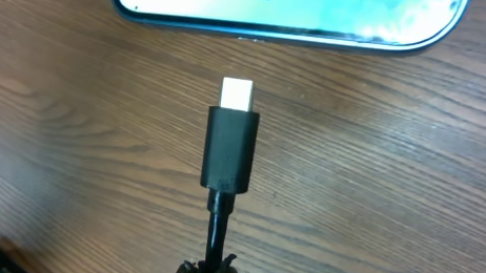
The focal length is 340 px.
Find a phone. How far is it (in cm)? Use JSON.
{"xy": [382, 12], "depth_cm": 26.2}
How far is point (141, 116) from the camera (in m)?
0.35
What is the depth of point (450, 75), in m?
0.24
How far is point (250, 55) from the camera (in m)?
0.31
